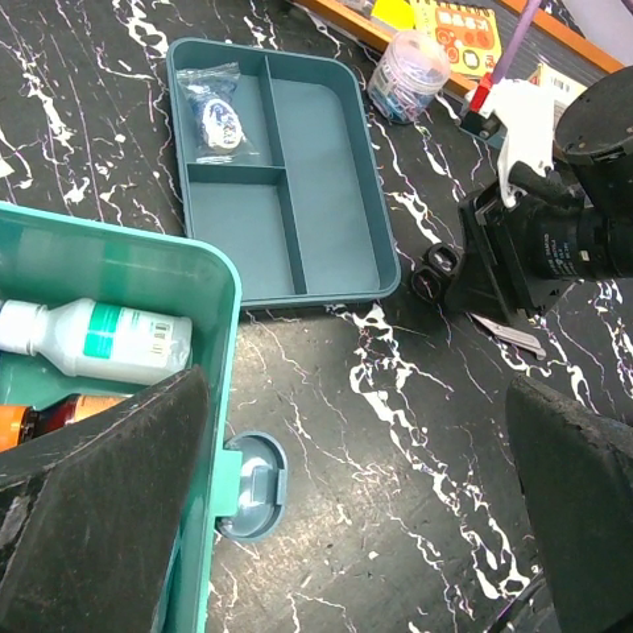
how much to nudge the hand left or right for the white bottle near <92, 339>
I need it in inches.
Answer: Left: 5.7 in
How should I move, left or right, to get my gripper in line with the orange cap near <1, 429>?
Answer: Left
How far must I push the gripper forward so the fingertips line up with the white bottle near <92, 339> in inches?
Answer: About 3.6 in
